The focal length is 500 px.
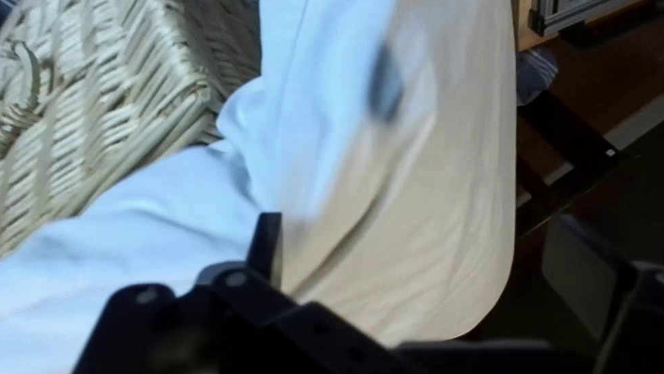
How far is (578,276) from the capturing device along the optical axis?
0.14 metres

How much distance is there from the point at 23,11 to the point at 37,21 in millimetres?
71

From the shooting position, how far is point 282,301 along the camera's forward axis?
4.25 inches

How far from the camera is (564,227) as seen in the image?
0.15 meters

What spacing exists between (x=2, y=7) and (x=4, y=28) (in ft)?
0.08

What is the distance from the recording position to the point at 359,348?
87 mm

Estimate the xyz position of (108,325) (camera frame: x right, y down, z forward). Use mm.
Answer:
(-44, 27, 98)

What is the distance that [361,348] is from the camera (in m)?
0.09

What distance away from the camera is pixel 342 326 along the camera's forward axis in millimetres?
93

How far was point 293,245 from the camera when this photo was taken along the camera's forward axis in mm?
170

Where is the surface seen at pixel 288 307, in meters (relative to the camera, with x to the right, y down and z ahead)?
(-0.009, 0.024, 0.100)

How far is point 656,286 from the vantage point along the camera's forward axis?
0.11m

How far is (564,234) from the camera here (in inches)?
5.92

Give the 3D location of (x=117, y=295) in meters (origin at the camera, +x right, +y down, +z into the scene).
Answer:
(-0.047, 0.024, 0.108)
